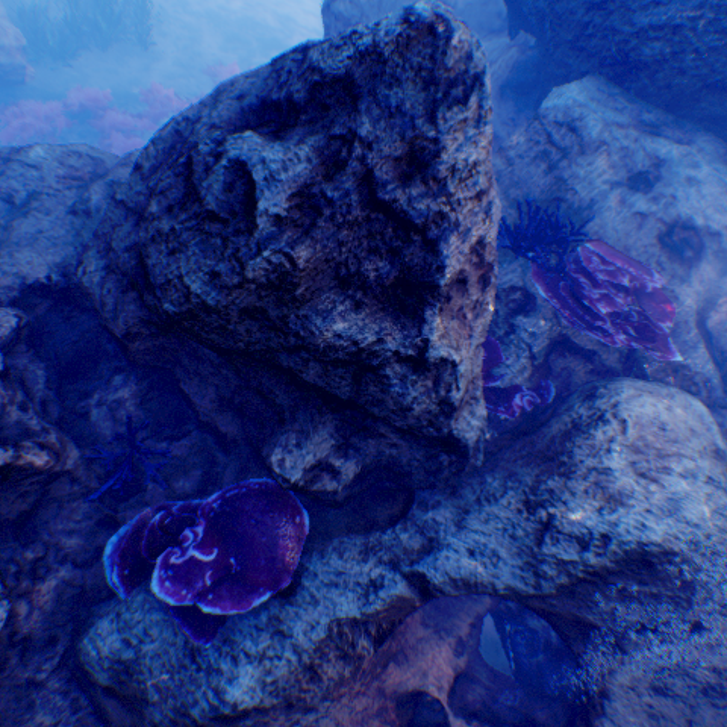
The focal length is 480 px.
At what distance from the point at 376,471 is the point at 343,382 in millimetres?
1130

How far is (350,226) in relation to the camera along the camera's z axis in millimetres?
2842

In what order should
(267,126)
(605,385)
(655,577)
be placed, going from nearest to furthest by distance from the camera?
(267,126) → (655,577) → (605,385)

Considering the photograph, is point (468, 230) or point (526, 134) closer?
point (468, 230)

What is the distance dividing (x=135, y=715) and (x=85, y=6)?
2109cm

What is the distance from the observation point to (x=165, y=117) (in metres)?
14.2

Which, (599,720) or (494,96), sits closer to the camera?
(599,720)

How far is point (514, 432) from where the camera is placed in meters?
4.82

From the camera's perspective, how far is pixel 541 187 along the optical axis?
5.64 m

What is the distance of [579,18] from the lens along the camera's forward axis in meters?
5.85

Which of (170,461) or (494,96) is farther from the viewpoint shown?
(494,96)

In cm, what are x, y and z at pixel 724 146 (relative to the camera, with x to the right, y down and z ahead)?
(427, -259, 559)

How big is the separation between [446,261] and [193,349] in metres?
2.10

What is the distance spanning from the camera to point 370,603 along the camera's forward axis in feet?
11.7

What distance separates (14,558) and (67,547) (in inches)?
14.8

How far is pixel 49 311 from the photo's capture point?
4.21 meters

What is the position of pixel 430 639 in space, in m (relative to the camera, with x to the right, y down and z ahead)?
(0.63, 2.58, 4.74)

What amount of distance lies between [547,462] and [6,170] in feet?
21.2

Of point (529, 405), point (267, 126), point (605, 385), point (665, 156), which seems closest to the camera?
point (267, 126)

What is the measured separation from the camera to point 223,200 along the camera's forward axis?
2.73 m

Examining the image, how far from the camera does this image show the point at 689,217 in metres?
5.35

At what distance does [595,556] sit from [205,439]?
3300 mm

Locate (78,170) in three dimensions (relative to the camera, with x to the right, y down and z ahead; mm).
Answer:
(-3295, -2243, 5442)
